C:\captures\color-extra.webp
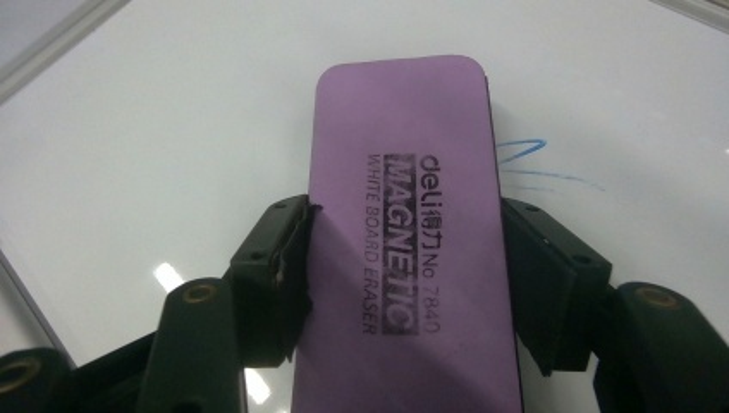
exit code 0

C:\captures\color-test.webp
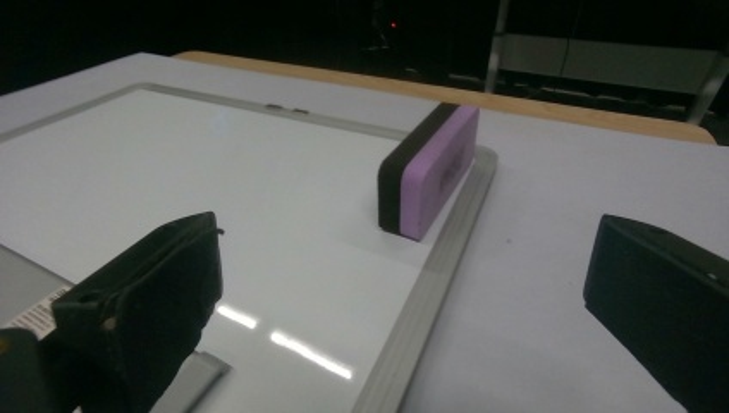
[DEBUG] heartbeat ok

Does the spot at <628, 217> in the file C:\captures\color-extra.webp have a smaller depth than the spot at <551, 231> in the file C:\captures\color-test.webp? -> Yes
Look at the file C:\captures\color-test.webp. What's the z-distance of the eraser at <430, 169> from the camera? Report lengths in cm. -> 21.0cm
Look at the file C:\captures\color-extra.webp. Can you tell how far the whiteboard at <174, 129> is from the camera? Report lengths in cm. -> 15.2cm
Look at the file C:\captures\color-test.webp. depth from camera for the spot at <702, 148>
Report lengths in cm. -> 33.4cm
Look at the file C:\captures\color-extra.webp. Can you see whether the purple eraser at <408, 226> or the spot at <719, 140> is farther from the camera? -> The spot at <719, 140>
